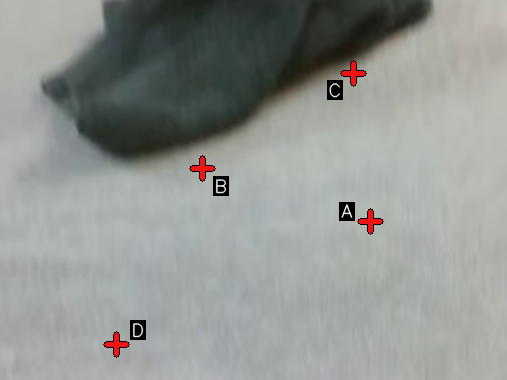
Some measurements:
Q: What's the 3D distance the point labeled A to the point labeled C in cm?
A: 12.4cm
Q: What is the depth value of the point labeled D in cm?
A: 43.6cm
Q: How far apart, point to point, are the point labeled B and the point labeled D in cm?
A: 12.4cm
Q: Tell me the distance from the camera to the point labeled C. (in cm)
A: 56.6cm
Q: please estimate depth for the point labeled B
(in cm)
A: 52.2cm
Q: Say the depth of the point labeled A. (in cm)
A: 47.4cm
